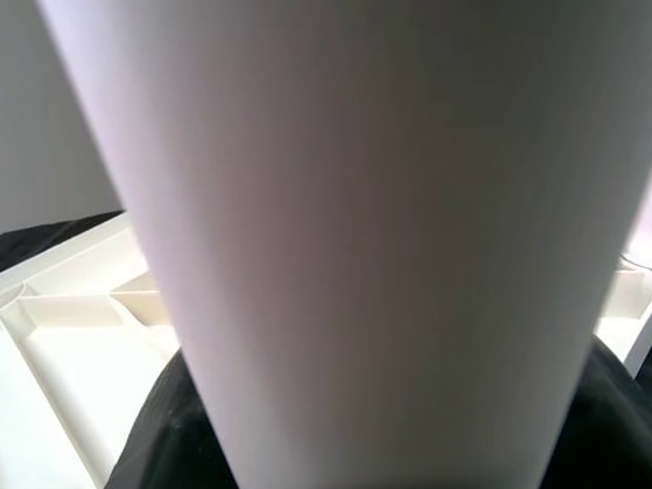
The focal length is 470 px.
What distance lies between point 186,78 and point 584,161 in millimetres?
36

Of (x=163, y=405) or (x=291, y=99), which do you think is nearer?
(x=291, y=99)

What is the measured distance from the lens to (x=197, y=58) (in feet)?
0.12

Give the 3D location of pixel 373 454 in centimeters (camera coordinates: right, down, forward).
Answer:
(0.6, 2.6, 6.0)

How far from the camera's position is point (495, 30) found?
3.5 cm

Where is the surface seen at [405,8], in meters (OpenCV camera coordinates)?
(0.006, -0.017, 0.034)

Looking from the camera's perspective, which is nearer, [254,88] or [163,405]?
[254,88]

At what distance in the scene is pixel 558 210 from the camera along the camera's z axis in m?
0.04

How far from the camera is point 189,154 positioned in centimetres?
4.3

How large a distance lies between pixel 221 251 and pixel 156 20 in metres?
0.02

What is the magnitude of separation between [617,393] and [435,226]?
4.3cm

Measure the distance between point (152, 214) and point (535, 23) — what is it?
4.0cm

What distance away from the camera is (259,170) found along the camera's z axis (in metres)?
0.04

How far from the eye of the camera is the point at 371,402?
0.180 ft

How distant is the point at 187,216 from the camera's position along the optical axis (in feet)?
0.15

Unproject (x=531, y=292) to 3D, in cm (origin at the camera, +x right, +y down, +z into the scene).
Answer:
(2.1, 0.5, 4.9)

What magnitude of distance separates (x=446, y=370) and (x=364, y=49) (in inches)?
1.38

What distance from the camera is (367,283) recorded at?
4.6cm

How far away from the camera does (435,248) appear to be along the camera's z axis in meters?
0.04

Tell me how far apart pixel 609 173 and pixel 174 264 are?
4.5cm
